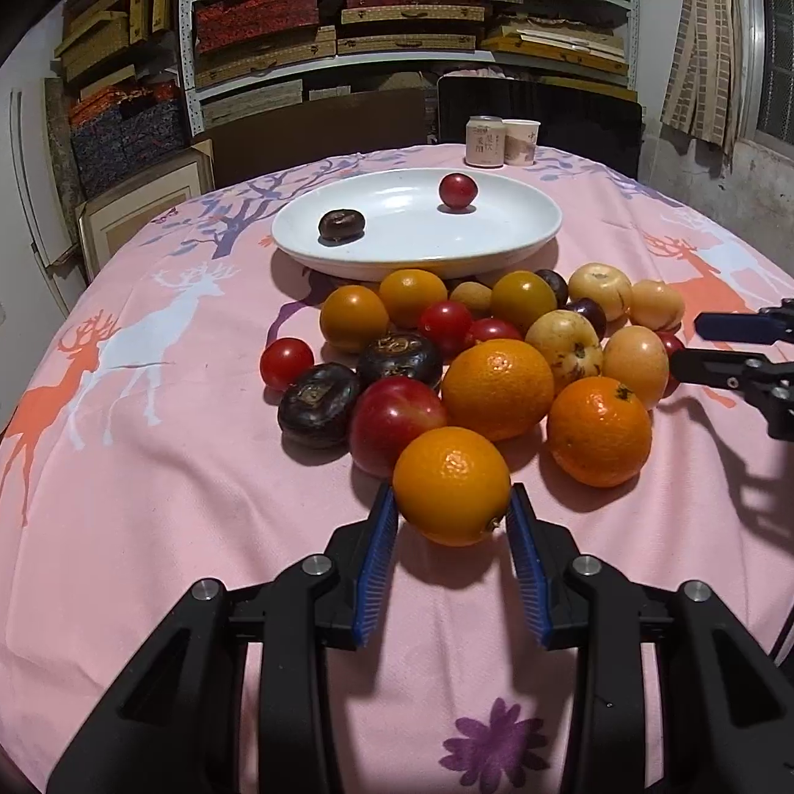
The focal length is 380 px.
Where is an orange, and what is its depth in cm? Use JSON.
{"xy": [452, 485], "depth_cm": 10.1}
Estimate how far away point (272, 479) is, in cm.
15.0
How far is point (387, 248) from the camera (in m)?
0.289
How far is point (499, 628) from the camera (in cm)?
10.9
